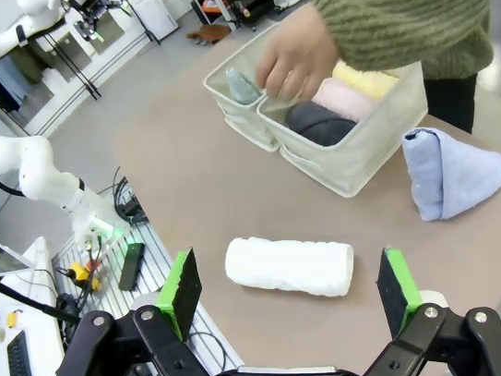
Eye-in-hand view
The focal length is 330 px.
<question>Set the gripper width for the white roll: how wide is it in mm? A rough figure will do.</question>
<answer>80 mm or so.</answer>
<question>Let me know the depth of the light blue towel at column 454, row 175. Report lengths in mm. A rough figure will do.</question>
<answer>I'd estimate 445 mm.</answer>
